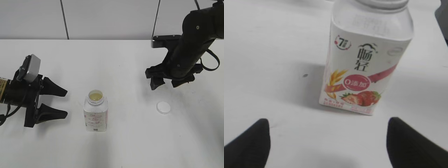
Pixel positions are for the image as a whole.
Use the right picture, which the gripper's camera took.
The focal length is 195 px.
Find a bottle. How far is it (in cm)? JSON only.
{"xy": [368, 53], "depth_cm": 12.6}
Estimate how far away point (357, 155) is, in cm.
15.9
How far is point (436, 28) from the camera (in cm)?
28.8
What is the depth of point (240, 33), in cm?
24.5
